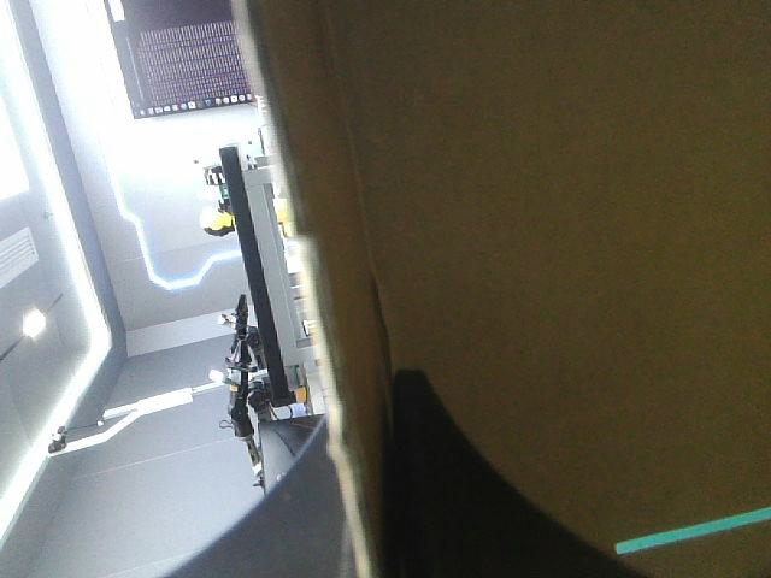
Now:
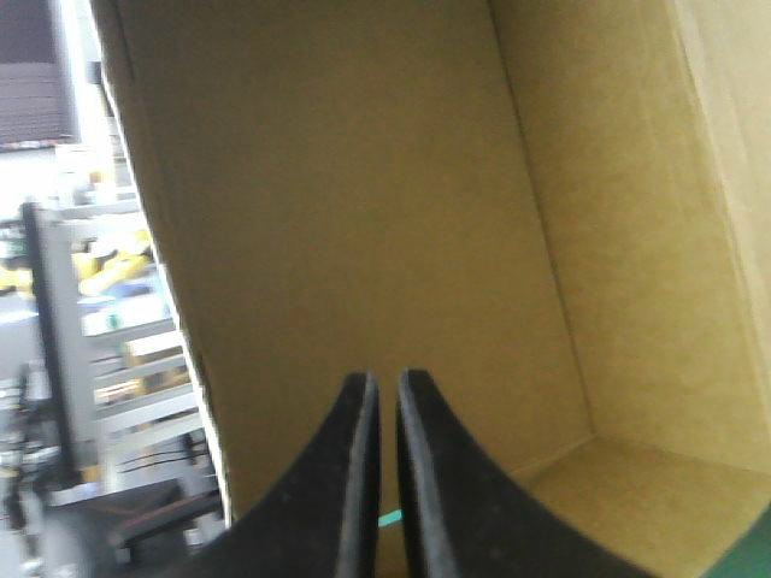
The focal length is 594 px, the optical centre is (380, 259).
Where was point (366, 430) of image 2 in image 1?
on the gripper
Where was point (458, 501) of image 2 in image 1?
on the gripper
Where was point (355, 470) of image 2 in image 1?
on the gripper
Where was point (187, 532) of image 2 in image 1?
hidden
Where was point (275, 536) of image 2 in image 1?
on the gripper
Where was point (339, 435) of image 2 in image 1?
on the gripper
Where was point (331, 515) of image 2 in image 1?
on the gripper
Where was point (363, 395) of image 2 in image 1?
on the gripper
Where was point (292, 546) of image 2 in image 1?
on the gripper
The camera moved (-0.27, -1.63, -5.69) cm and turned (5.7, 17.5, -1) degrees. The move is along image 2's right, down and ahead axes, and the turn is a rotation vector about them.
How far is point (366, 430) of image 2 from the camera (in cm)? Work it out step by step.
In image 1: it moves with the camera, so can't triangulate
Depth by eye ≈ 9.2 cm
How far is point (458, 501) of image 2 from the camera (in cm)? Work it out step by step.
In image 1: it moves with the camera, so can't triangulate
Depth by eye ≈ 7.3 cm
